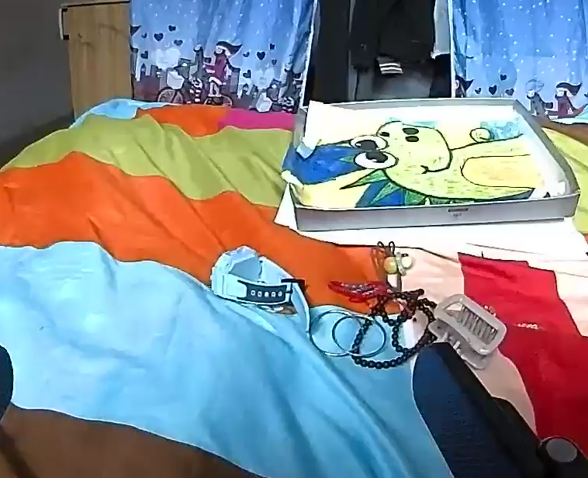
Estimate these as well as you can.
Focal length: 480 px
Find the cartoon drawing and give the pixel.
(430, 164)
In this photo, does the pale watch lie less than 20 centimetres from the point the shot was taken from? Reply YES or NO.
NO
Give the pixel coordinates of a bed.
(129, 367)
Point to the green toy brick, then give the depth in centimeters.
This photo doesn't show any green toy brick.
tray visible? Reply YES or NO.
YES
